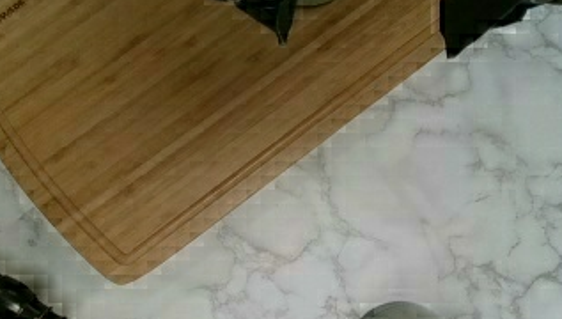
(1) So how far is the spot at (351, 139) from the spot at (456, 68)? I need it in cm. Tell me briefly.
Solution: Looks like 11.6 centimetres.
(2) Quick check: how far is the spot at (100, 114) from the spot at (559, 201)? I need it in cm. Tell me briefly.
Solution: Roughly 41.7 centimetres in a straight line.
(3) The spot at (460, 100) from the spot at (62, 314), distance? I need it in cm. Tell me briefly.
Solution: Roughly 40.1 centimetres in a straight line.
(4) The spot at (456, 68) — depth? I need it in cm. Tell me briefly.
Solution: It's 50.5 centimetres away.
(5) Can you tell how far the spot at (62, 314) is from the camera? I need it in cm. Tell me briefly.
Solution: About 47.4 centimetres.
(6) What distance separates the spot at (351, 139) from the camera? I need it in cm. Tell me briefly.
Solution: Close to 49.6 centimetres.
